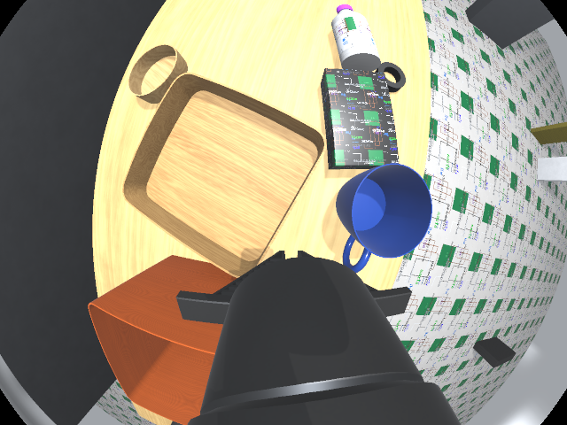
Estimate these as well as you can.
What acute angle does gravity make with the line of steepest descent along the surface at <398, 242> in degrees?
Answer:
2
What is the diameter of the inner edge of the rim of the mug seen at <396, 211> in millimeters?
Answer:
96
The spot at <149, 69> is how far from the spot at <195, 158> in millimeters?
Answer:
233
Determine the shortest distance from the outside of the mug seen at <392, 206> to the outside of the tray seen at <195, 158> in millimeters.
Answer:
43
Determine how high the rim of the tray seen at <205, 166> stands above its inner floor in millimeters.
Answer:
60
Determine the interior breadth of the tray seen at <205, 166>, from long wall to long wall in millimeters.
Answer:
205
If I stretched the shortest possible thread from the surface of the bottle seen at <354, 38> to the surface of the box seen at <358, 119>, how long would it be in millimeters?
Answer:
23
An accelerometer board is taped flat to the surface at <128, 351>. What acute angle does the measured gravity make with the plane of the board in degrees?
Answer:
0
